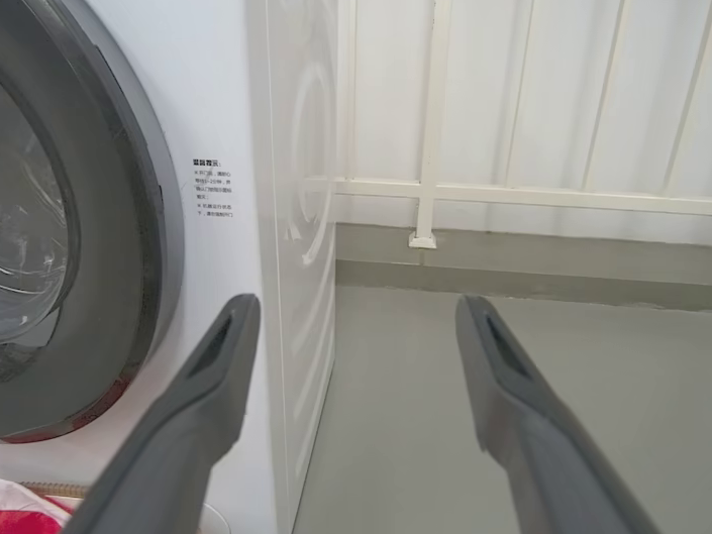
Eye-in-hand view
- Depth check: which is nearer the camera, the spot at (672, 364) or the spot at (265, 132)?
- The spot at (265, 132).
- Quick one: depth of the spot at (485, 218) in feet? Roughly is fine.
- 5 feet.
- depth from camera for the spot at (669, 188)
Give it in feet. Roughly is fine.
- 4 feet.
